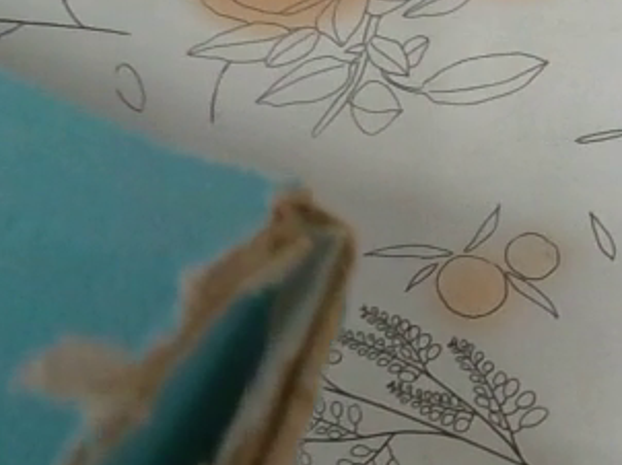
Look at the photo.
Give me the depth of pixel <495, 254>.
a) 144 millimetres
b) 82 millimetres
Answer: a) 144 millimetres
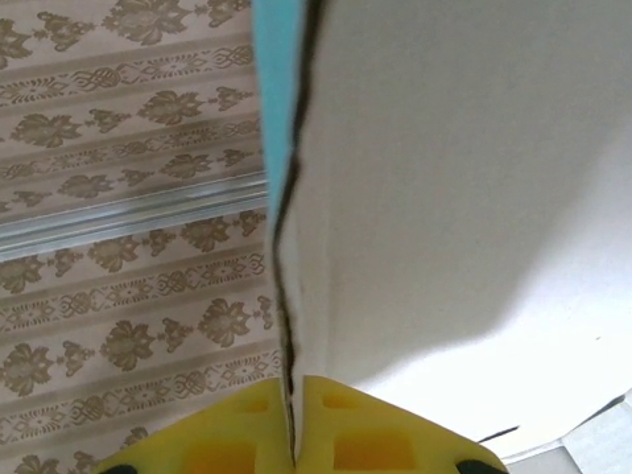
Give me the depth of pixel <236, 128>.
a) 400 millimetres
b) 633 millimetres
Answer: b) 633 millimetres
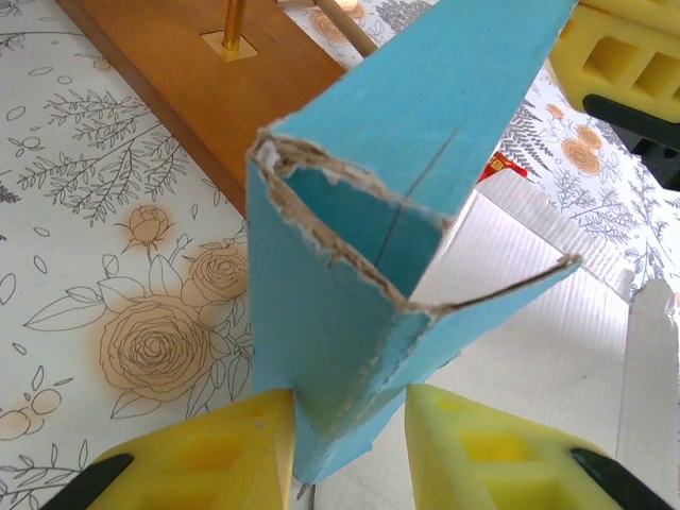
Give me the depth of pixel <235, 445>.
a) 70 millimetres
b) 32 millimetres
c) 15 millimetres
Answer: a) 70 millimetres
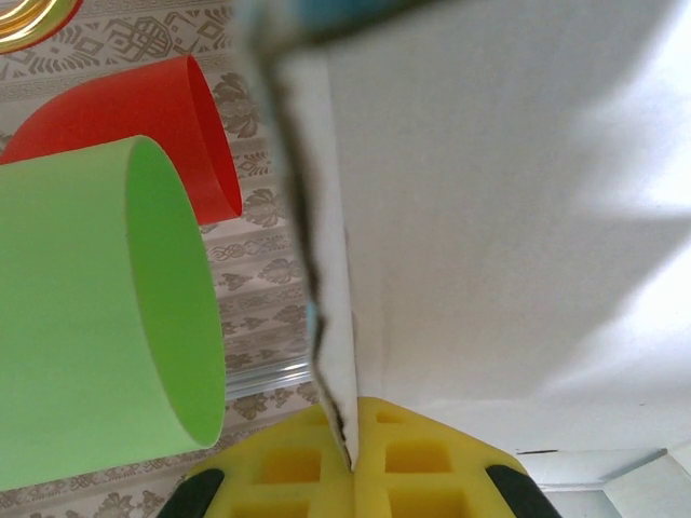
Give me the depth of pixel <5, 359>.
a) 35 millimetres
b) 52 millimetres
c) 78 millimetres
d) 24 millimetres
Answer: c) 78 millimetres
